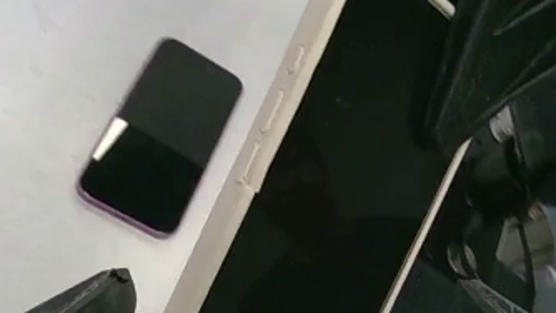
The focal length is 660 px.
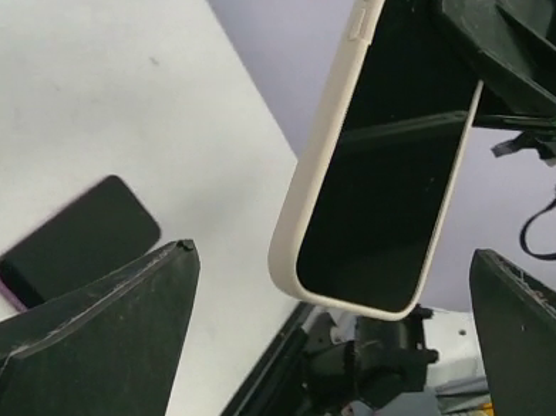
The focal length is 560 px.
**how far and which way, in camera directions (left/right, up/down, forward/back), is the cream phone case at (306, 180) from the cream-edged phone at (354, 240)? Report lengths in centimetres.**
left by 1.4, up by 1.9, back by 1.6

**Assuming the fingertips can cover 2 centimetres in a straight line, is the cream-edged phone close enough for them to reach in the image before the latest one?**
No

